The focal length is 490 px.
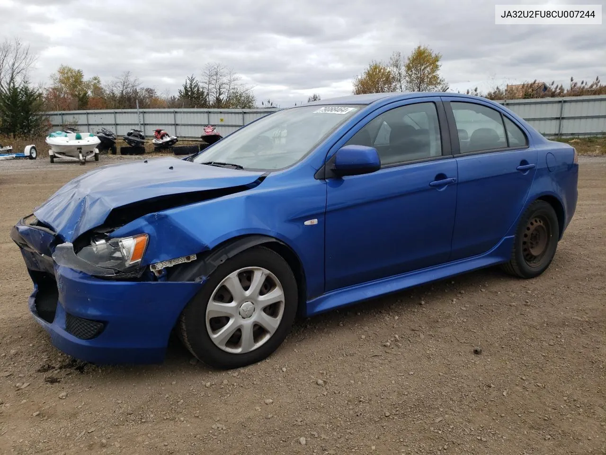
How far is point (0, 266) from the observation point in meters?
4.79

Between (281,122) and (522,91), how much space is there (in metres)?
29.4

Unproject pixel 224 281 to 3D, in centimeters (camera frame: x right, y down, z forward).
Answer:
(-43, 29, 265)

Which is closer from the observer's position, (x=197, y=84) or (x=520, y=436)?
(x=520, y=436)

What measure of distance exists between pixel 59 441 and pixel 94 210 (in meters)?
1.14

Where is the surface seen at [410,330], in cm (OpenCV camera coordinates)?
(74, 71, 337)

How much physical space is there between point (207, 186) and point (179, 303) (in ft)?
2.19

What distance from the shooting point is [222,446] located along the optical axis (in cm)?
220

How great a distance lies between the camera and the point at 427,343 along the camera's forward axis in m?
3.18

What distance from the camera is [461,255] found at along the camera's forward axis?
3848 millimetres

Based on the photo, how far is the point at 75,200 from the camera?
2881 millimetres

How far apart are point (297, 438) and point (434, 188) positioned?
2007 mm

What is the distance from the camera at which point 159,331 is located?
2568 mm

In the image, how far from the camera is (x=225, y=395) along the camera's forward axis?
8.51 feet

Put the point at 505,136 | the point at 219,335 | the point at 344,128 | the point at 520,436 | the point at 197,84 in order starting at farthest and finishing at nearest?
1. the point at 197,84
2. the point at 505,136
3. the point at 344,128
4. the point at 219,335
5. the point at 520,436

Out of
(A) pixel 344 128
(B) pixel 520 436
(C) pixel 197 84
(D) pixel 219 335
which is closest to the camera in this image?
(B) pixel 520 436

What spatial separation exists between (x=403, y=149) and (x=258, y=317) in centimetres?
159

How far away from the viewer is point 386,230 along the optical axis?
3281mm

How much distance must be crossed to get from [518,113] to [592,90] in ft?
18.1

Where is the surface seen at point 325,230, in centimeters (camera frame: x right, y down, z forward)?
(14, 2, 302)

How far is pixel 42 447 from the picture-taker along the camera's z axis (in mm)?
2186

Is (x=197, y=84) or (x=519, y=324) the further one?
(x=197, y=84)

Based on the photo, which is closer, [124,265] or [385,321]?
[124,265]
